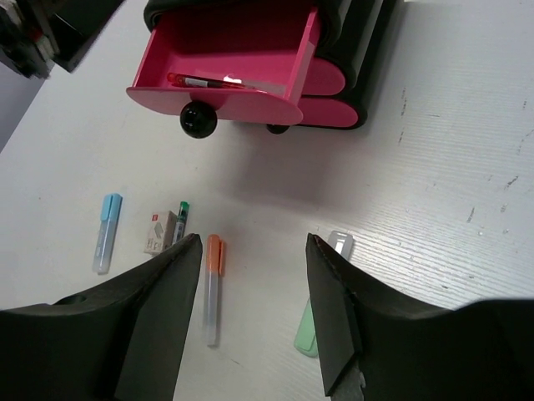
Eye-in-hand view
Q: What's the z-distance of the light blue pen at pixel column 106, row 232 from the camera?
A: 18.3 inches
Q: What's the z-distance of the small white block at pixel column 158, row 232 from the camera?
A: 16.4 inches
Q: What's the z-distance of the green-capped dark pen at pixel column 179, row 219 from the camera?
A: 16.6 inches
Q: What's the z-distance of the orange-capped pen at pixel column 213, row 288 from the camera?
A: 14.1 inches
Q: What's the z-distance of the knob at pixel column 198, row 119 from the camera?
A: 10.2 inches
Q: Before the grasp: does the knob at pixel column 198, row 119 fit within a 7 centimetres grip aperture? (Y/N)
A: Y
